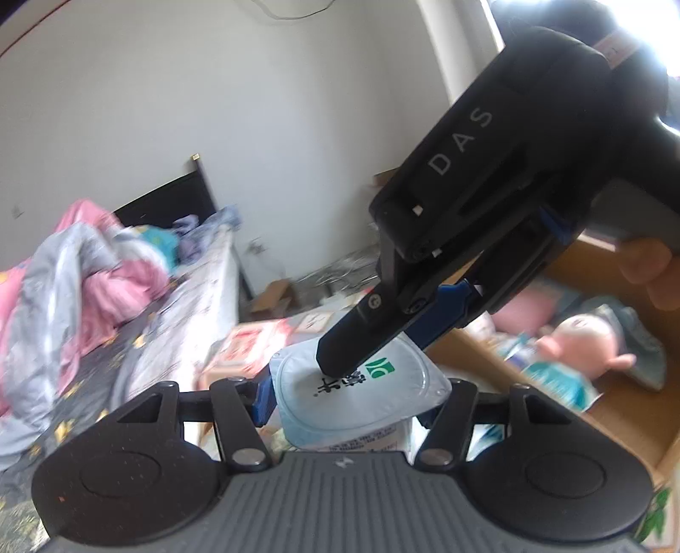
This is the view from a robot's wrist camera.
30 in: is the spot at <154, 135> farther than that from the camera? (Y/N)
Y.
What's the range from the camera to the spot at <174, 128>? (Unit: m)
1.556 m, roughly.
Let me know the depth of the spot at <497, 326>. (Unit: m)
Estimated at 0.434 m.
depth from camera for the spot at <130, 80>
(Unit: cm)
The spot at <130, 80> sits about 133.0 cm away.
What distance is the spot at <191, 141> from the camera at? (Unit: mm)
About 1622 mm from the camera.
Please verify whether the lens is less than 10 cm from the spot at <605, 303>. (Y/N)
N.
